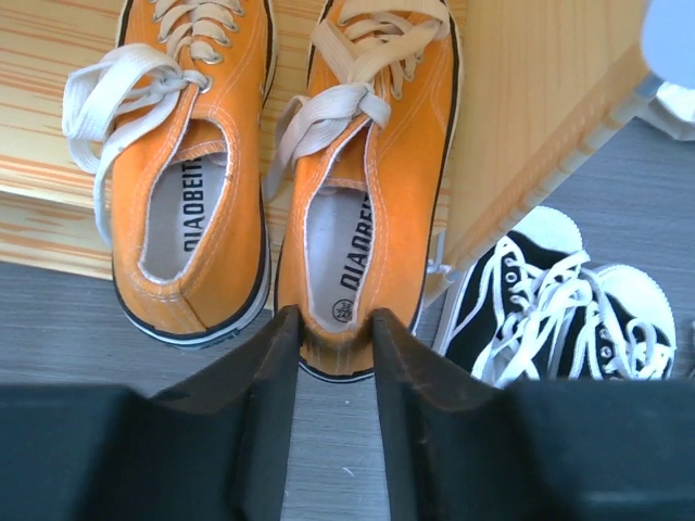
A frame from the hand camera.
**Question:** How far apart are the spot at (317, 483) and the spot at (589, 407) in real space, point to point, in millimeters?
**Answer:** ~325 millimeters.

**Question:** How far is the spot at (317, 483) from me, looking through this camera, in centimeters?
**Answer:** ~31.8 centimeters.

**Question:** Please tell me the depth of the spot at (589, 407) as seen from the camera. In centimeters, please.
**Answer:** ~3.3 centimeters.

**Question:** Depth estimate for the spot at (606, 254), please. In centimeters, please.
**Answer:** ~40.9 centimeters.

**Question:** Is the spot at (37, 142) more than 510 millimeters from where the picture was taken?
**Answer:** Nope.

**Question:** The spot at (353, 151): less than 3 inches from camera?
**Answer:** Nope.

